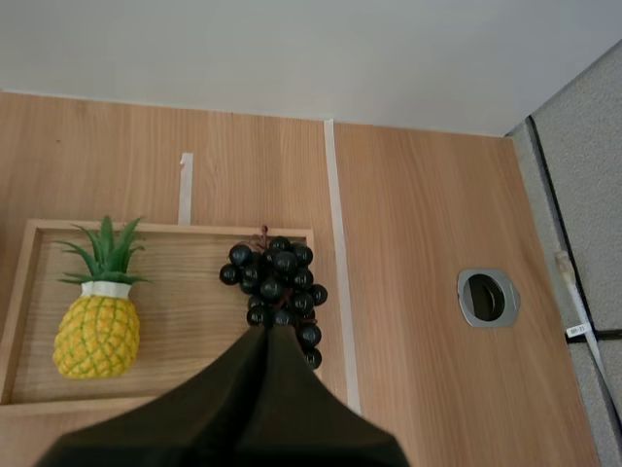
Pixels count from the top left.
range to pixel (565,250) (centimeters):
44.9
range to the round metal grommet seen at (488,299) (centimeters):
44.2
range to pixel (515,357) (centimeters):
42.5
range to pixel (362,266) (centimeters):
41.8
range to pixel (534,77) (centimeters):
41.9
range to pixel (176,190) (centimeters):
39.8
